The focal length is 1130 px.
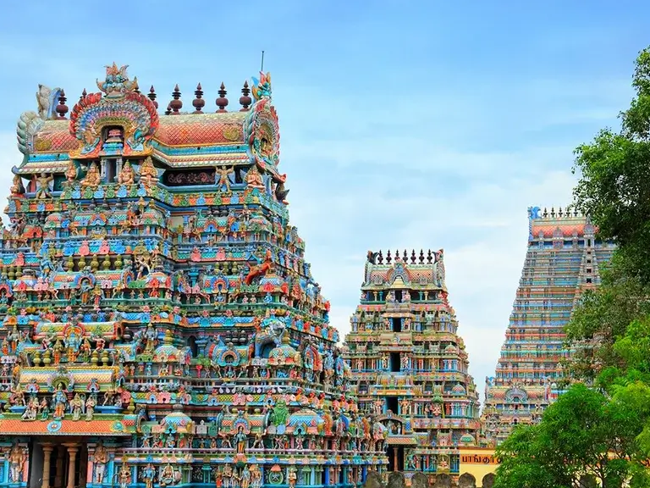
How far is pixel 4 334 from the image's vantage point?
161 feet

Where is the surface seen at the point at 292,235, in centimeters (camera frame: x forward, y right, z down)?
(5014, -145, -40)

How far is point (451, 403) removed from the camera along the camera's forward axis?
72.0 metres

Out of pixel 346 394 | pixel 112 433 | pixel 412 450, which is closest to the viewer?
pixel 112 433

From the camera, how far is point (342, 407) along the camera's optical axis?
48.4 metres

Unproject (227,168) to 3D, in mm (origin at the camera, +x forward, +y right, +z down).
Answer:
(48767, -4224, -3274)

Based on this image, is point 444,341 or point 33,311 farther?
point 444,341

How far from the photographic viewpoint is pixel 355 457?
154ft

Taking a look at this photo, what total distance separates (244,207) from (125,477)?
1233cm

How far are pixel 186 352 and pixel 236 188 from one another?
26.3 ft

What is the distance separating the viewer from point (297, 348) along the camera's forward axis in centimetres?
4583

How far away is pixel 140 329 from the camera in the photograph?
4465cm

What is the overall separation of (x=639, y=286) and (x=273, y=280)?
1425 cm

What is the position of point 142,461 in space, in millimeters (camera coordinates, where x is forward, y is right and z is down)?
(42063, -6793, 8088)

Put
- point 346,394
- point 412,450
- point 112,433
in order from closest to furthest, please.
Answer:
1. point 112,433
2. point 346,394
3. point 412,450

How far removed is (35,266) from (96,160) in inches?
234

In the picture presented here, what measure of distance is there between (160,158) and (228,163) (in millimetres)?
2875

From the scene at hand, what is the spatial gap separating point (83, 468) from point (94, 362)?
4636 mm

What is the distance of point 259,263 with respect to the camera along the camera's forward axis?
4619cm

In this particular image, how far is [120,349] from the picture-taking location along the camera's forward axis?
4366cm

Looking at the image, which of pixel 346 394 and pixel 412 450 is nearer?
pixel 346 394

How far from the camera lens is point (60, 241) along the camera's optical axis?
47.8 m
